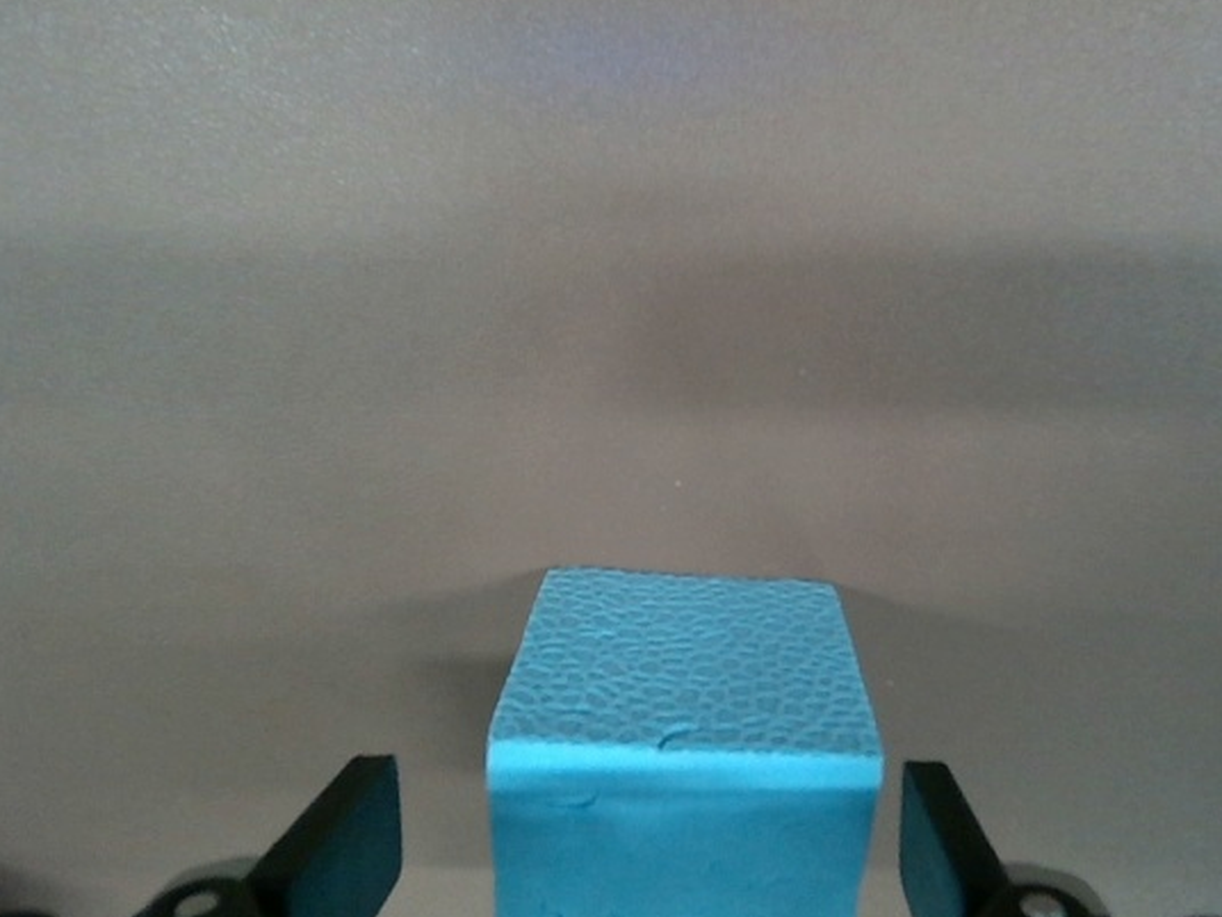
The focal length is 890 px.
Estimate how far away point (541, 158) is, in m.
0.15
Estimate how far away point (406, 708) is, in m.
0.19
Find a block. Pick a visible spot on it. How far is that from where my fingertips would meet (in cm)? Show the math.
Where the fingertips would meet: pixel (658, 783), depth ≈ 16.4 cm
Block: pixel (689, 756), depth ≈ 12.8 cm
Forward = object depth − fingertip depth = 12.8 − 16.4 = -3.6 cm
Right of the fingertips ≈ 0.7 cm
Down from the fingertips ≈ -1.7 cm
Total distance = √(forward² + right² + down²) = √((-3.6)² + 0.7² + (-1.7)²) = 4.0 cm
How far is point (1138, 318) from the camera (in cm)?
16.6
